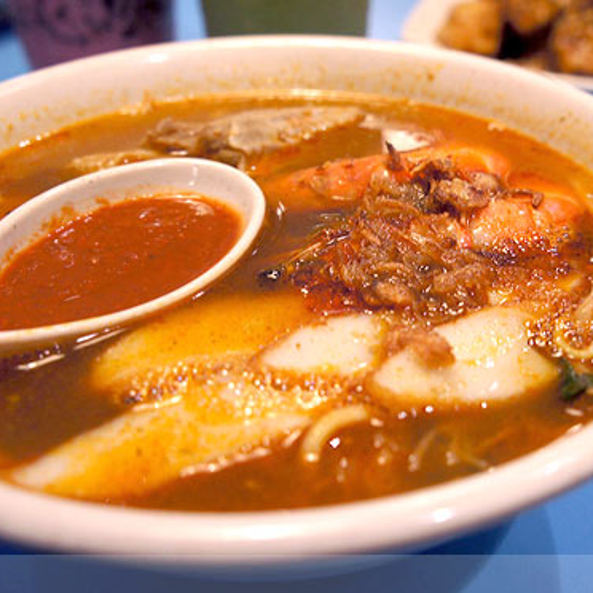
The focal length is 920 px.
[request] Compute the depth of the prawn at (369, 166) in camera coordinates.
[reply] ~8.9 inches.
